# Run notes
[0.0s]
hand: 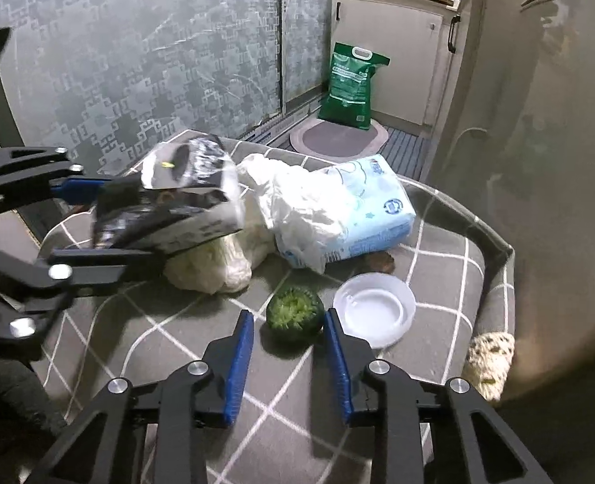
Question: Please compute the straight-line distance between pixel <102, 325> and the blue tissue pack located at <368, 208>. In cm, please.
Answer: About 15.7 cm apart.

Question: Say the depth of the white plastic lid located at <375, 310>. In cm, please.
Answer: 13.0 cm, roughly.

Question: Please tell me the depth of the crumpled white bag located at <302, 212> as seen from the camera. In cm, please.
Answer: About 13.1 cm.

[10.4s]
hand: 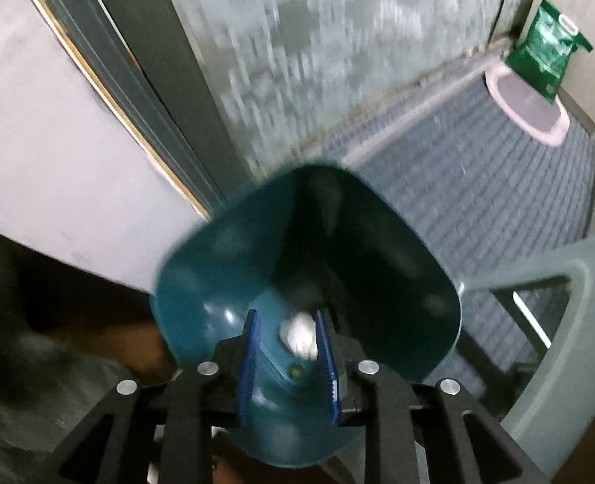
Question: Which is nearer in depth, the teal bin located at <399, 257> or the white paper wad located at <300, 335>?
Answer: The teal bin is the nearer one.

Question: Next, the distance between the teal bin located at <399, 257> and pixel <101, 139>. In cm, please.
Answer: roughly 28.5 cm

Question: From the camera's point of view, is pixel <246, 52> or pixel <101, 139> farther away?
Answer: That's pixel <246, 52>.

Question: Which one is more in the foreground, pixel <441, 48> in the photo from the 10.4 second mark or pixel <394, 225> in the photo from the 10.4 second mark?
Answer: I'd say pixel <394, 225> in the photo from the 10.4 second mark.

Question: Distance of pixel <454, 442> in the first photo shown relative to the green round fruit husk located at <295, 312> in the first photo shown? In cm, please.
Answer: About 8.3 cm.

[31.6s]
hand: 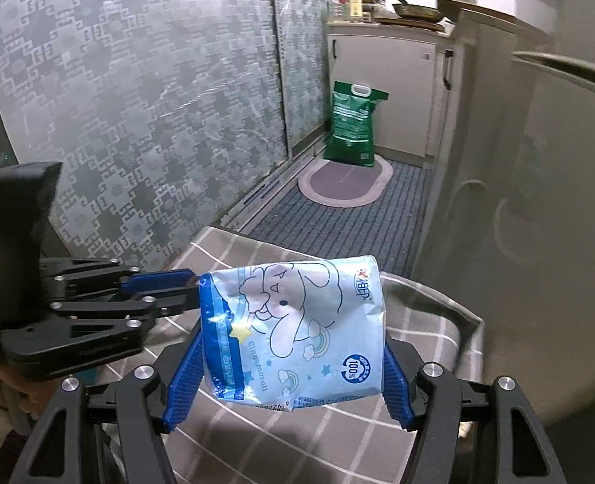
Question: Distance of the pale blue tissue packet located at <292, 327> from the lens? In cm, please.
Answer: Depth: 9.9 cm.

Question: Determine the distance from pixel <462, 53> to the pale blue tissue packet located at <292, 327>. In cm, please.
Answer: About 49.0 cm apart.

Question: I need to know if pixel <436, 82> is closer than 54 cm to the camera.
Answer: no

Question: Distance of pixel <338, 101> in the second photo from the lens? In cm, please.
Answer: Approximately 38.4 cm.

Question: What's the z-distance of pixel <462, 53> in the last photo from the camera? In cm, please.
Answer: 30.7 cm, roughly.

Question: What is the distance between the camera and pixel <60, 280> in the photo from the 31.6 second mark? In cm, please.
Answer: Its depth is about 13.2 cm.

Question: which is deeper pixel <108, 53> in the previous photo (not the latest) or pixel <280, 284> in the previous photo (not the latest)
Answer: Pixel <280, 284> in the previous photo (not the latest) is more distant.

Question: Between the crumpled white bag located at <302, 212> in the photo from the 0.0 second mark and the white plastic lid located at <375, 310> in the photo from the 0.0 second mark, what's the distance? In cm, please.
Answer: Somewhere around 6.1 cm.

